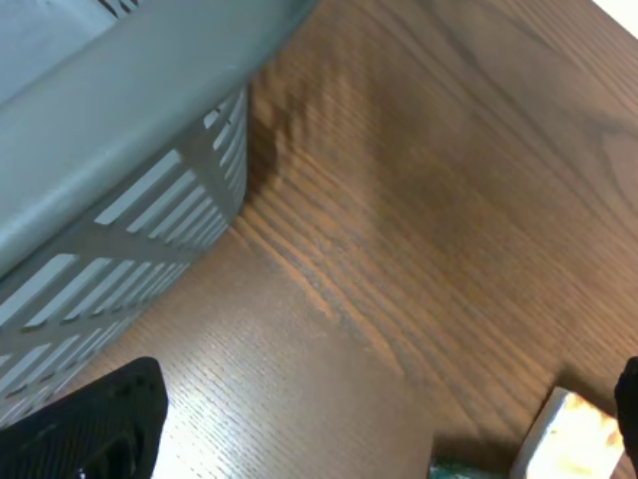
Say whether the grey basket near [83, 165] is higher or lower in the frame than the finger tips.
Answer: Higher.
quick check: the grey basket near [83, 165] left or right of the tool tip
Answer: Left.
